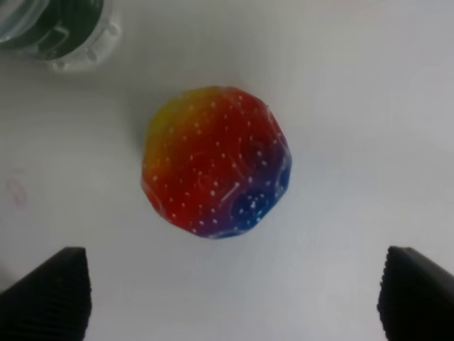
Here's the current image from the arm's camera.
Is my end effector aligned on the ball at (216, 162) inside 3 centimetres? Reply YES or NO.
YES
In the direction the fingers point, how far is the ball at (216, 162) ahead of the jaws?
51 millimetres
